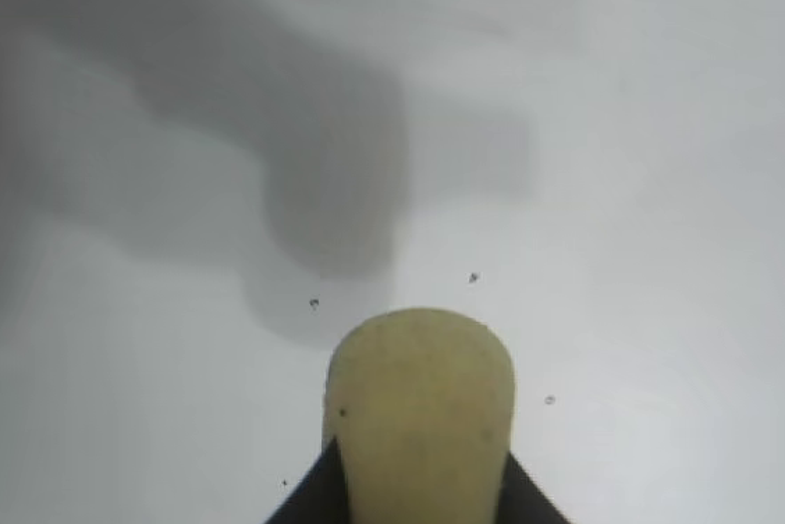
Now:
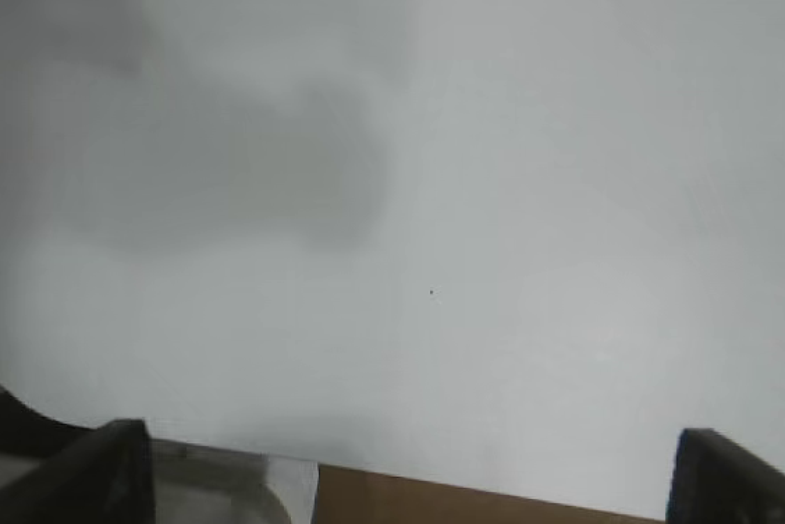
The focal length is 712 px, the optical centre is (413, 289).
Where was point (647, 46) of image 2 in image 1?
out of view
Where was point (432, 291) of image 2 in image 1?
out of view
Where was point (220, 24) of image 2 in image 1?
out of view
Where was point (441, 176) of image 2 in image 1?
out of view
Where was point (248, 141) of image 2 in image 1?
out of view
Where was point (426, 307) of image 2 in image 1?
out of view
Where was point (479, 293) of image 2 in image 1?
out of view
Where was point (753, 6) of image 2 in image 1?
out of view
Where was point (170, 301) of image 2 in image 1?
out of view
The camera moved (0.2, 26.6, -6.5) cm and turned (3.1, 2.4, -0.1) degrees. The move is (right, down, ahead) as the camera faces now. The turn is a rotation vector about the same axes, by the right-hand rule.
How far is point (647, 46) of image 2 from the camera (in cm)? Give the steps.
In image 1: out of view, so can't triangulate
Estimated depth ≈ 27.8 cm
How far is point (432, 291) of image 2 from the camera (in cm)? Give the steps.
In image 1: out of view, so can't triangulate
Estimated depth ≈ 28.1 cm
